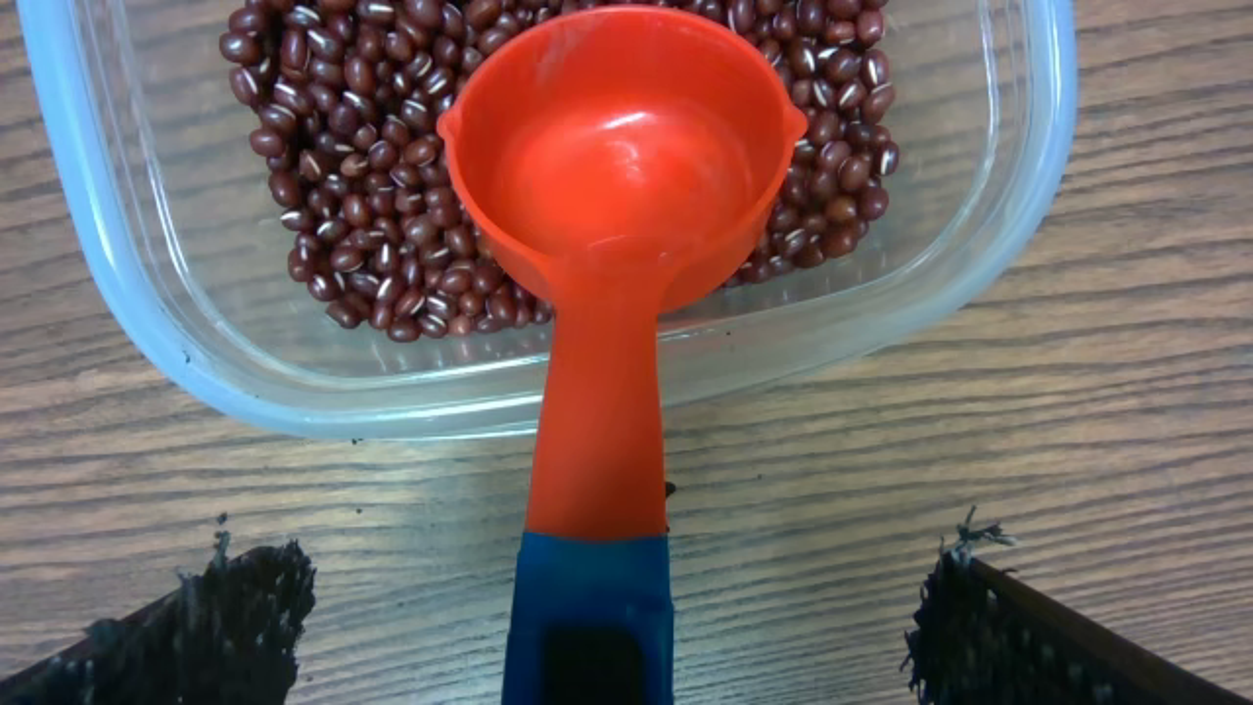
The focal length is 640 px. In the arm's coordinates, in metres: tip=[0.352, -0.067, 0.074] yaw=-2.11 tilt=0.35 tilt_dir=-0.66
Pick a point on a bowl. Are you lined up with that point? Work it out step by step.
Bowl: at (376, 400)
Going straight down, the gripper lands at: (620, 582)
Offset right in the image ~ -0.040 m
Offset up in the image ~ 0.025 m
Image right, in the arm's axes = (cos(yaw), sin(yaw)) = (cos(-2.11), sin(-2.11)) = (-0.513, -0.858)
Image up, in the arm's axes = (-sin(yaw), cos(yaw)) = (0.858, -0.513)
Move = offset right * image right + offset up * image up = -0.040 * (-0.513, -0.858) + 0.025 * (0.858, -0.513) = (0.042, 0.021) m
Goal = tip + move = (0.352, -0.067) + (0.042, 0.021) = (0.394, -0.046) m
Length of the move = sqrt(0.042**2 + 0.021**2) = 0.047 m
Lined up (within 0.02 m)? 0.047 >= 0.02, so no
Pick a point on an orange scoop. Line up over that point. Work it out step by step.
Orange scoop: at (623, 124)
Going straight down, the gripper lands at: (620, 582)
Offset right in the image ~ 0.001 m
Offset up in the image ~ 0.078 m
Image right, in the arm's axes = (cos(yaw), sin(yaw)) = (cos(-2.11), sin(-2.11)) = (-0.513, -0.858)
Image up, in the arm's axes = (-sin(yaw), cos(yaw)) = (0.858, -0.513)
Move = offset right * image right + offset up * image up = 0.001 * (-0.513, -0.858) + 0.078 * (0.858, -0.513) = (0.066, -0.041) m
Goal = tip + move = (0.352, -0.067) + (0.066, -0.041) = (0.418, -0.108) m
Length of the move = sqrt(0.066**2 + (-0.041)**2) = 0.078 m
Lined up already (within 0.02 m)? 0.078 >= 0.02, so no
